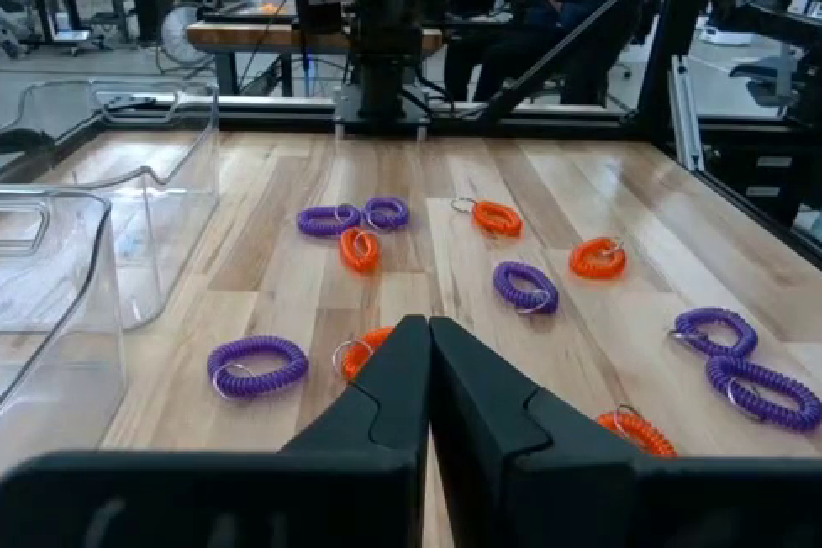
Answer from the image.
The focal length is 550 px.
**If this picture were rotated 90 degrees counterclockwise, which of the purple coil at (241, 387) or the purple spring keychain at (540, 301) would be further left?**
the purple spring keychain

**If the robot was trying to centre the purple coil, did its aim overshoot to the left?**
no

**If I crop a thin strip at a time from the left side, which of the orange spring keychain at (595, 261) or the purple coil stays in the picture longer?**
the orange spring keychain

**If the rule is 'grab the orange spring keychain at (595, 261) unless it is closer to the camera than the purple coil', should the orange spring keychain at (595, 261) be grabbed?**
yes

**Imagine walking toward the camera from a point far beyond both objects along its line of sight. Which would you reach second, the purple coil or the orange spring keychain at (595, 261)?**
the purple coil

